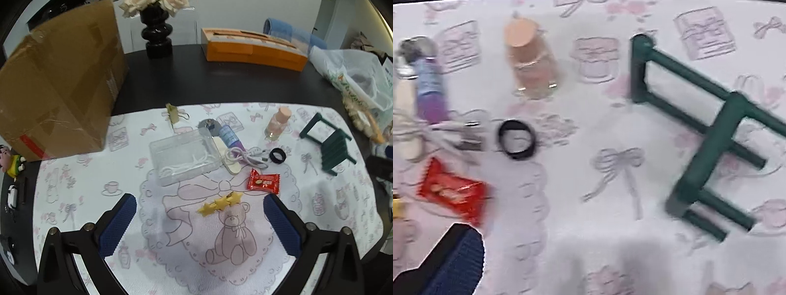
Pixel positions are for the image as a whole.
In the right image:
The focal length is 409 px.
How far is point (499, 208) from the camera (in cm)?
23.9
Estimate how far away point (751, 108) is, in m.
0.199
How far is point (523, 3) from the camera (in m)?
0.302
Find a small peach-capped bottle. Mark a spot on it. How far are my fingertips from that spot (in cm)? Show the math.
Where the fingertips would meet: at (645, 228), depth ≈ 12.9 cm
Small peach-capped bottle: at (530, 59), depth ≈ 23.1 cm
Forward = object depth - fingertip depth = 23.1 - 12.9 = 10.2 cm
Right of the fingertips ≈ -6.6 cm
Down from the fingertips ≈ -7.0 cm
Distance = sqrt(forward^2 + right^2 + down^2) = sqrt(10.2^2 + (-6.6)^2 + (-7.0)^2) = 14.0 cm
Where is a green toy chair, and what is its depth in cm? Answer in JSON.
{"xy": [708, 138], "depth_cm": 19.3}
